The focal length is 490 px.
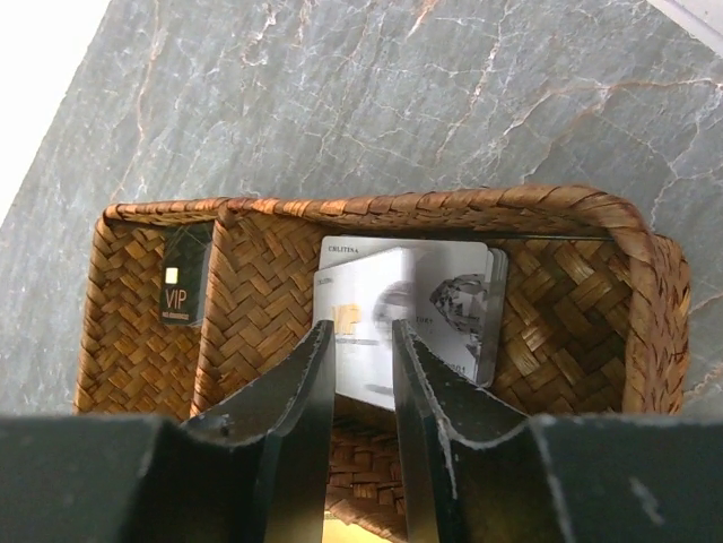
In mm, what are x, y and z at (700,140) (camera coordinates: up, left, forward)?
(43, -113, 160)

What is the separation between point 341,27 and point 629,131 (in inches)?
6.58

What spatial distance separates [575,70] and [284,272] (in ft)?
0.47

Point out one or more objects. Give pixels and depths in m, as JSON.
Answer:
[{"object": "woven tray", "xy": [637, 242], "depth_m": 0.100}, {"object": "dark card", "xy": [180, 289], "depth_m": 0.260}]

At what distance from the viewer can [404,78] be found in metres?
0.24

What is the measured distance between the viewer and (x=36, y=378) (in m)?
0.49

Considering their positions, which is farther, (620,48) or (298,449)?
(620,48)

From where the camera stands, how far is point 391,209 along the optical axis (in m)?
0.14

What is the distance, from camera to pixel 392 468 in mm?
178

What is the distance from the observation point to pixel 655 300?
0.10 meters

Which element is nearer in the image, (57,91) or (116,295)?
(116,295)

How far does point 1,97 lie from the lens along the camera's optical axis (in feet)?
1.61

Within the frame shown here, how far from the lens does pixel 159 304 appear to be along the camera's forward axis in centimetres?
27.2

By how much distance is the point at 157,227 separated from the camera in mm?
273

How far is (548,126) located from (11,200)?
0.63 m

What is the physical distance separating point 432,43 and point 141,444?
237 millimetres

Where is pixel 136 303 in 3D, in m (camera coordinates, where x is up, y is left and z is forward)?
(-0.018, 0.126, 0.274)

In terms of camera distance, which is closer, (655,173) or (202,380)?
(655,173)
